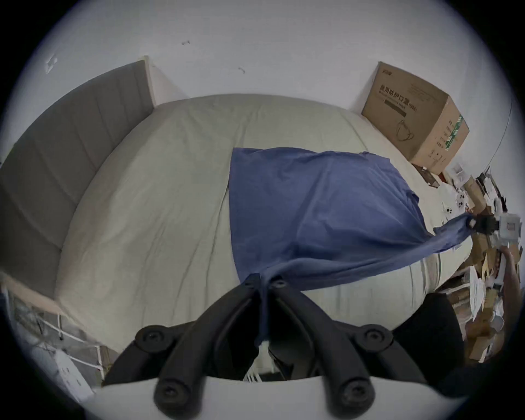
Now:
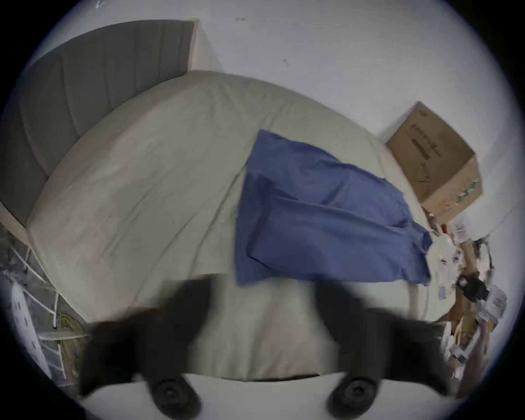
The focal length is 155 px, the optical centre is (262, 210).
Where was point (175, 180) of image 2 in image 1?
[174, 220]
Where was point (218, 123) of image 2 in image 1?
[194, 155]
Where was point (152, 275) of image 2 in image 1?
[179, 302]
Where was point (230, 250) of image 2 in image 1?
[233, 266]
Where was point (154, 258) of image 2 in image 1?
[176, 289]
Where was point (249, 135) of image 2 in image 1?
[225, 157]
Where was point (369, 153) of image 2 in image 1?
[346, 131]
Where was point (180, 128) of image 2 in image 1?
[164, 171]
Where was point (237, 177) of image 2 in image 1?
[223, 201]
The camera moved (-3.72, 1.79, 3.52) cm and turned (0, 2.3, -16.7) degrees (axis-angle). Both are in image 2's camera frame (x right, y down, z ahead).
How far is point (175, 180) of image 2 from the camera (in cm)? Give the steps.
Match in image 1: (174, 220)
Lens distortion: too large to triangulate
Estimated depth ≈ 22.7 cm
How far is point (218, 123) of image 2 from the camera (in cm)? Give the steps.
Match in image 1: (194, 155)
Lens distortion: too large to triangulate
Estimated depth ≈ 34.0 cm
